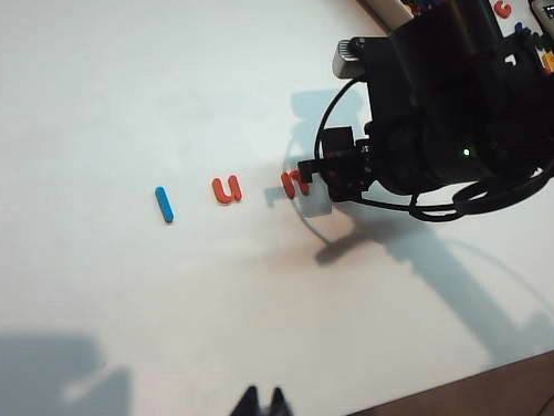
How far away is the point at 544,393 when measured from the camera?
1.315m

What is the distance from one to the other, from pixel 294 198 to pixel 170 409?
20.5 centimetres

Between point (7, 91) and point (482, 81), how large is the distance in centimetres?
37.6

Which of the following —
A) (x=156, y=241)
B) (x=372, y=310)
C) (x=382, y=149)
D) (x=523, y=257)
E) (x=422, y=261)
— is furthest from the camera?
(x=523, y=257)

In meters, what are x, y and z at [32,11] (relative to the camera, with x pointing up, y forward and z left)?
(0.176, 0.468, 0.218)

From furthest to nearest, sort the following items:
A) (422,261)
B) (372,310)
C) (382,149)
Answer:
(422,261) > (372,310) > (382,149)

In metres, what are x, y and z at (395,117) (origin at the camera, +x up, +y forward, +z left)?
(0.067, 0.368, -0.088)

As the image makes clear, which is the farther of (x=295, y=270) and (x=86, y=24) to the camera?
(x=86, y=24)

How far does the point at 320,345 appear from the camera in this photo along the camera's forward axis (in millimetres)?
428

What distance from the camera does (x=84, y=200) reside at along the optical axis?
0.421 meters

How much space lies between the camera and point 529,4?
666 millimetres

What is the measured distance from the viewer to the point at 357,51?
0.387 m

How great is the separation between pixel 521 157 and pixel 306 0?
14.65 inches

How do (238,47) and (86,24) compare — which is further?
(238,47)

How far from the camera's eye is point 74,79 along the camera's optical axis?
455mm

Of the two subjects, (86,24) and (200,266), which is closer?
(200,266)

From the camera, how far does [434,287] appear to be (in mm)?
476

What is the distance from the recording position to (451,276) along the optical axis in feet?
1.594

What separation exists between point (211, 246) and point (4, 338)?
16.1 centimetres

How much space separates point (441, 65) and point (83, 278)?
30.2cm

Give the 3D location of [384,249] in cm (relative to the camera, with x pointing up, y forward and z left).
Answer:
(-4.0, 47.6, -10.3)

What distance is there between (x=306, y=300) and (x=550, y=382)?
1.212 meters

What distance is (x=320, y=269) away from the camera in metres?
0.452
